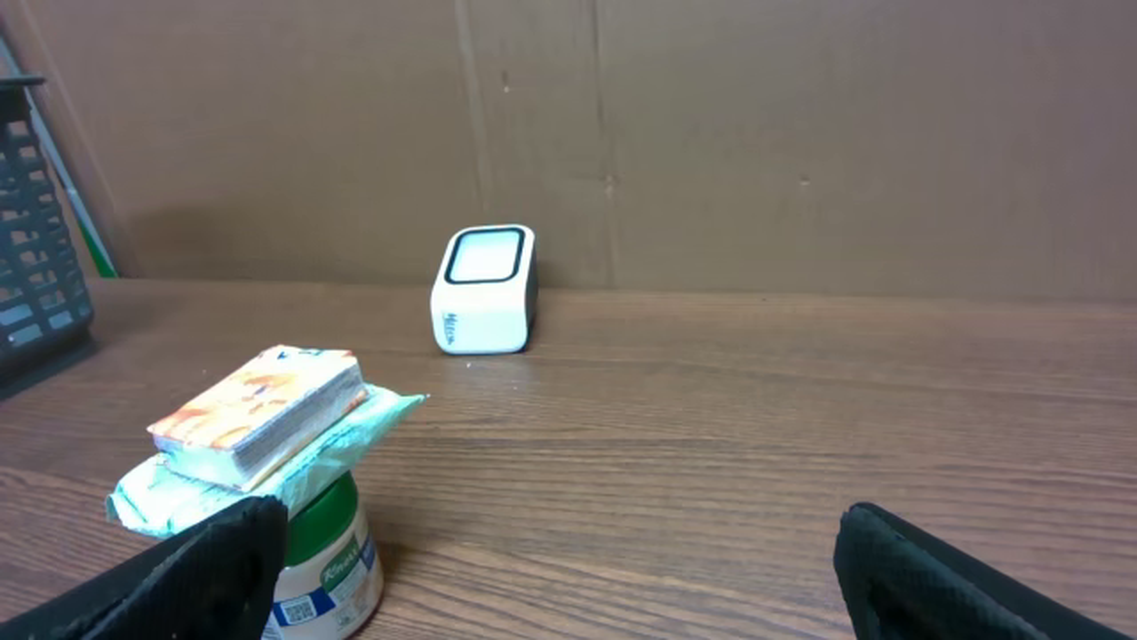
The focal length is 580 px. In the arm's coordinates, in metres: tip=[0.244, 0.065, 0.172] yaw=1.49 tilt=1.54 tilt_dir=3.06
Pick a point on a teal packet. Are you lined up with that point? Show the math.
Teal packet: at (160, 504)
Spot straight below the gripper: below the image
Offset right in the image ≈ -0.171 m
Offset up in the image ≈ 0.103 m
Image right, in the arm's axes = (cos(yaw), sin(yaw)) = (cos(1.49), sin(1.49)) = (0.081, 0.997)
Image up, in the arm's axes = (-sin(yaw), cos(yaw)) = (-0.997, 0.081)
Move = offset right × image right + offset up × image up = -0.171 × (0.081, 0.997) + 0.103 × (-0.997, 0.081) = (-0.117, -0.162) m
Goal = tip + move = (0.244, 0.065) + (-0.117, -0.162) = (0.127, -0.097) m
Length of the move = √((-0.117)² + (-0.162)²) = 0.200 m
Lined up (within 0.02 m)? 0.200 ≥ 0.02, so no
